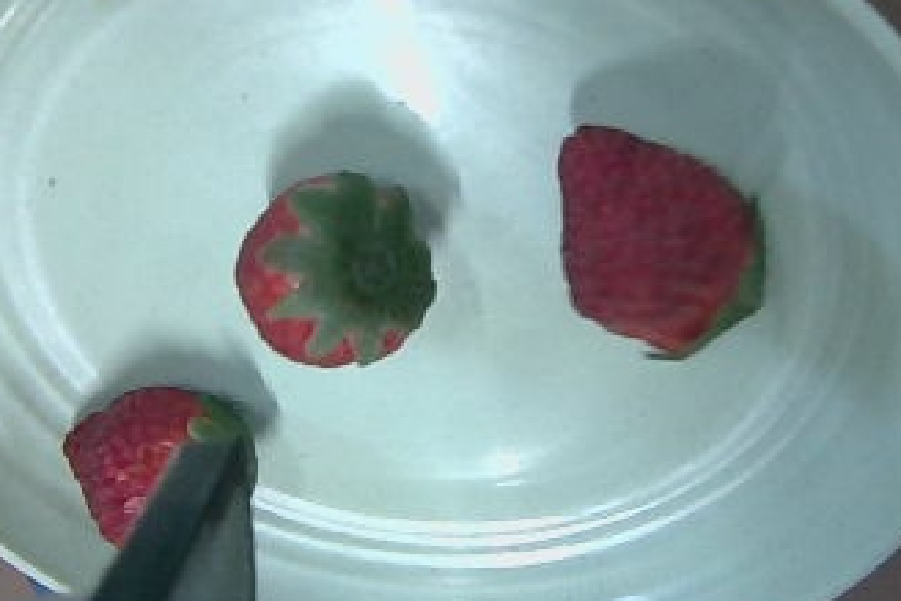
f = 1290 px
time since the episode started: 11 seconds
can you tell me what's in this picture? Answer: three strawberries sit on a shiny pale dish, with a dark gripper reaching in at the lower left.
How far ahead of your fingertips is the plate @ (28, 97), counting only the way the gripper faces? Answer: About 51 mm
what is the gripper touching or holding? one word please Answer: strawberry
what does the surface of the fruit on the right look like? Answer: it's red and bumpy, covered in tiny seed-like dimples.
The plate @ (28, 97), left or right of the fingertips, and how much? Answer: 94 mm to the left
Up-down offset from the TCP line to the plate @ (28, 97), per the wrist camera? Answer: 37 mm up
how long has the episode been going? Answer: it's been going for 11 seconds.
